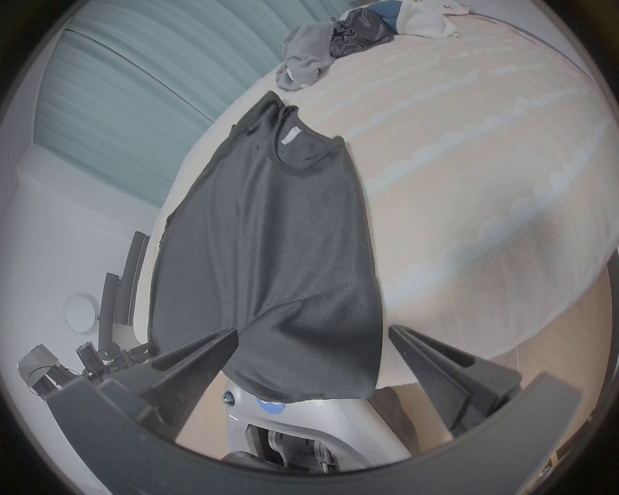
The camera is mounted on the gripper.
pixel <317, 119> or pixel <167, 158> in front	Pixel <317, 119>.
pixel <262, 324> or pixel <221, 140> in front	Pixel <262, 324>.
pixel <265, 195> or pixel <416, 282> in front	Pixel <416, 282>.
viewer distance to pixel <335, 292>	11 cm.
